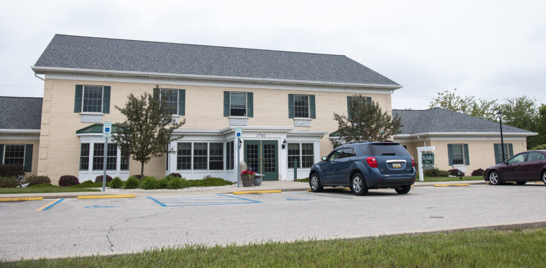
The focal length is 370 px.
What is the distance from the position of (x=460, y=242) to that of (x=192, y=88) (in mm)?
20696

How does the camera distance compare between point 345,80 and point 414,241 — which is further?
point 345,80

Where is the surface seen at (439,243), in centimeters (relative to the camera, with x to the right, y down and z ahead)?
(202, 132, 454)

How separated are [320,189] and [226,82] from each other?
1213cm

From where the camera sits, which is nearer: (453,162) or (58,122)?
(58,122)

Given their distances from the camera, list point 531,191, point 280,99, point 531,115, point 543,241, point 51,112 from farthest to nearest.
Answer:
point 531,115 > point 280,99 > point 51,112 > point 531,191 > point 543,241

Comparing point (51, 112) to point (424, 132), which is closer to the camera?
point (51, 112)

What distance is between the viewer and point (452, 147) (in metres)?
28.4

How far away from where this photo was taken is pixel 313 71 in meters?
26.9

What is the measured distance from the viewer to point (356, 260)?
3.88 m

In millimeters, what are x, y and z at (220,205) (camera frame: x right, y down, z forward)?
(-1442, 1961, 10273)

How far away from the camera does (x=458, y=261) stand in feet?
12.6

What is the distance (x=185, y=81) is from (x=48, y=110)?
25.5 ft

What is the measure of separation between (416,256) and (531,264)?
41.8 inches

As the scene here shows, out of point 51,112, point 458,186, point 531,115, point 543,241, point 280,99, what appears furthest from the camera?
point 531,115

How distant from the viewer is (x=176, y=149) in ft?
71.0

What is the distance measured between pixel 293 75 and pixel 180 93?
7.70 meters

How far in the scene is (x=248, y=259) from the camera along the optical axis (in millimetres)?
3967

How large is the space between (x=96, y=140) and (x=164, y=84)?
515 centimetres

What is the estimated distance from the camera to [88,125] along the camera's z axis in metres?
21.4

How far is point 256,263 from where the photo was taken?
380 centimetres

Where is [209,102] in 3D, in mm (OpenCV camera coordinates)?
(-4027, -1988, 23656)

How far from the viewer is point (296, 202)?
10.7 metres
